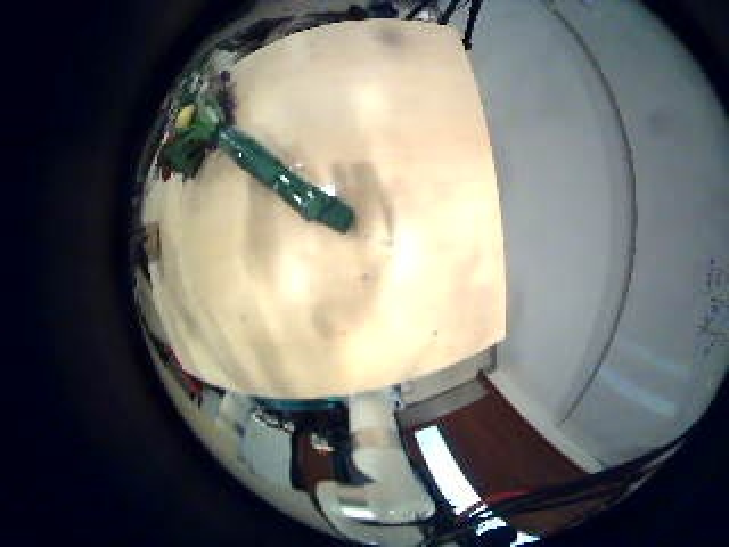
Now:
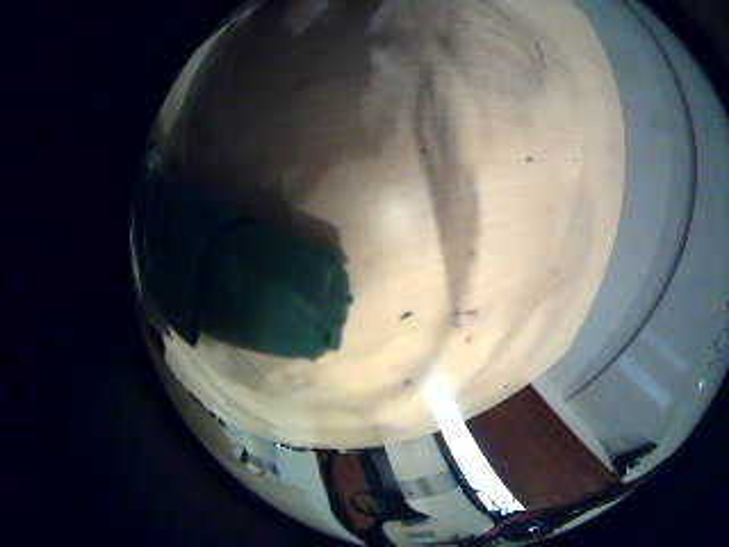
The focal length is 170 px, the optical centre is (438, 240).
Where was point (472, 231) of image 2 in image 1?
[386, 218]
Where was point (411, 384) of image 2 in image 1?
[367, 280]
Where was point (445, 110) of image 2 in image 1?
[379, 191]
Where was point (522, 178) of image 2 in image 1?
[402, 205]
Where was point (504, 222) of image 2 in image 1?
[396, 217]
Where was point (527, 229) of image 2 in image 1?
[406, 220]
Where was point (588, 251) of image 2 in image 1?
[458, 237]
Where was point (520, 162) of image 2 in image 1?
[400, 201]
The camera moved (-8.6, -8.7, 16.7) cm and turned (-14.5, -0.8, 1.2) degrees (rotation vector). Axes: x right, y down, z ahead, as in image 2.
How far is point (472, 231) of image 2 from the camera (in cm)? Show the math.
Match in image 1: (386, 218)
Lens distortion: small
With the camera's turn undone = (386, 218) rotated by (14.5, 0.8, -1.2) degrees = (384, 173)
Disparity in x = 384 − 472 = -88 px
Pixels from centre = 384 − 438 = -54 px
Depth = (focal length × move right − pixels from centre × move ahead) ÷ disparity = (170 × (-8.6) − (-54) × 16.7) ÷ (-88) = (-1462 − (-901.8)) ÷ (-88) = -560.2 ÷ (-88) = 6.4 cm
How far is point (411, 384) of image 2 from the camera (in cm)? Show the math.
Match in image 1: (367, 280)
Lens distortion: too large to triangulate
Depth ≈ 8.4 cm
